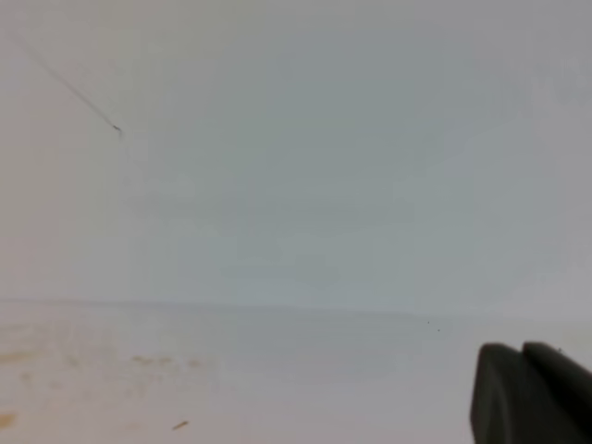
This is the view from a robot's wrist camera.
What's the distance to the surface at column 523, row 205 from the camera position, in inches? About 24.2 inches.
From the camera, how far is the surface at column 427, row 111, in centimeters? About 57.0 centimeters.
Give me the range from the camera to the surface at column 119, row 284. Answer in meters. About 0.636 meters.
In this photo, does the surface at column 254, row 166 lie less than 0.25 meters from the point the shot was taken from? No.
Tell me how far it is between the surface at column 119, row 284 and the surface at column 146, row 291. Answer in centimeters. About 3.1 centimeters.
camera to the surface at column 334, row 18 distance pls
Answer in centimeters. About 53.3 centimeters.
